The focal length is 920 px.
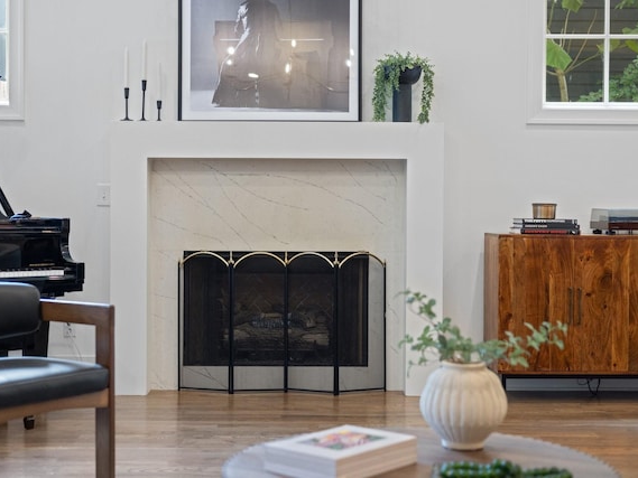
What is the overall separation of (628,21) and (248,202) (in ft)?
8.06

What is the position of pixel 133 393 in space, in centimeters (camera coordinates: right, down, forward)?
(-101, 84, 501)

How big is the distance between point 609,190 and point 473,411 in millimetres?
3408

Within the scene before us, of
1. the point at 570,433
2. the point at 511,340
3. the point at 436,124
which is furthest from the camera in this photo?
the point at 436,124

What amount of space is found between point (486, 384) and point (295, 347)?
2960mm

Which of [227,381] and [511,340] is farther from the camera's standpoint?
[227,381]

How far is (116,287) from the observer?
5.00 m

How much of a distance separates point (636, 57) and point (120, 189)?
307 centimetres

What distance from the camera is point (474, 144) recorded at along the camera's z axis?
5256 millimetres

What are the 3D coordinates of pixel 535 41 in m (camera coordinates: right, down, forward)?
(1.23, -1.12, 5.25)

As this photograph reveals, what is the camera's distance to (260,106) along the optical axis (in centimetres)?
517

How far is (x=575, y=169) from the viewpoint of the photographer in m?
5.27

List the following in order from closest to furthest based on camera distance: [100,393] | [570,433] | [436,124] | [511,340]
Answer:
[511,340], [100,393], [570,433], [436,124]

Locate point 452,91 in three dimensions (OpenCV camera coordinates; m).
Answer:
(0.76, -0.84, 5.25)

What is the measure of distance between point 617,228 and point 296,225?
175 cm

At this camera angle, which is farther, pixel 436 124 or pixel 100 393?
pixel 436 124

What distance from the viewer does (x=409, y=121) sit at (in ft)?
16.7

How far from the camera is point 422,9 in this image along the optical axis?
5229mm

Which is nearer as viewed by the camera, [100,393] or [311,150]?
[100,393]

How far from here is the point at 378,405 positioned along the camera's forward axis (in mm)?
4785

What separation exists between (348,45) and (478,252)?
1384mm

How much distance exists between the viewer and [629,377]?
492cm

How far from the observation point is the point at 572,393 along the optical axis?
5183 mm
